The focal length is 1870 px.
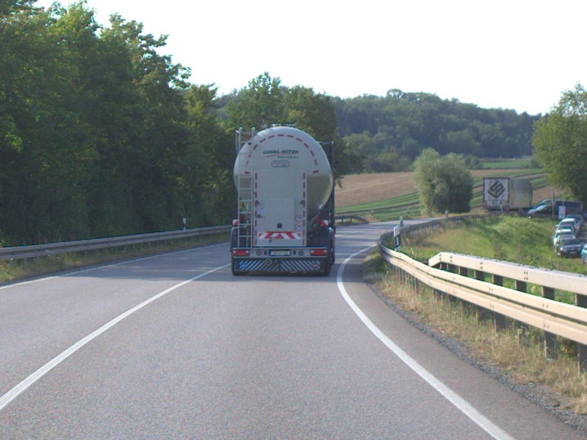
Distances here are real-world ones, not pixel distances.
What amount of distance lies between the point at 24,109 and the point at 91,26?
12455 mm

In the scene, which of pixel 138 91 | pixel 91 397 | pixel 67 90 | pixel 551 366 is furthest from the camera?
pixel 138 91

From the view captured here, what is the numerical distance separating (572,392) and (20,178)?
49.7 m

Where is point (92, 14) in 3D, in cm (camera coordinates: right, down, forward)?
(-806, -820, 7476)

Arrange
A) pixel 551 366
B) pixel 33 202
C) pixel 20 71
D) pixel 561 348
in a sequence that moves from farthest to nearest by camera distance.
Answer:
pixel 33 202
pixel 20 71
pixel 561 348
pixel 551 366

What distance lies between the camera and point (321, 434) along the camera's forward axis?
1262 centimetres

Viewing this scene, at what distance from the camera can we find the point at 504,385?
54.3 feet

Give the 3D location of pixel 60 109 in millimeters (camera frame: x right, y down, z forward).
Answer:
(-7970, -3745, 63515)

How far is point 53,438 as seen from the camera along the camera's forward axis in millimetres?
12186

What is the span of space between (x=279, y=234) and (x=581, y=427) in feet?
109

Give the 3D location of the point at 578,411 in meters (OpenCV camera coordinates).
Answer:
(2.20, 1.47, 14.52)

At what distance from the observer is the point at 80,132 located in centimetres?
6679

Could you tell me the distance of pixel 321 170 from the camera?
46.3 metres

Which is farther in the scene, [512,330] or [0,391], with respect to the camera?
[512,330]

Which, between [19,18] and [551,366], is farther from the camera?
[19,18]

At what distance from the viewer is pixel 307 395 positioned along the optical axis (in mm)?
15361

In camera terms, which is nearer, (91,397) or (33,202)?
(91,397)

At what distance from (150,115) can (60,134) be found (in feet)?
30.5

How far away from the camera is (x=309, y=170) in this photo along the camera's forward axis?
46.6 meters

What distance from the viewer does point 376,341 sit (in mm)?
21992

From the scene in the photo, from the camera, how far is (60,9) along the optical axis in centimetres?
6668

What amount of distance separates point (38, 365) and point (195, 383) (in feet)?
7.57

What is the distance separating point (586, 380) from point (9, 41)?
39420 millimetres
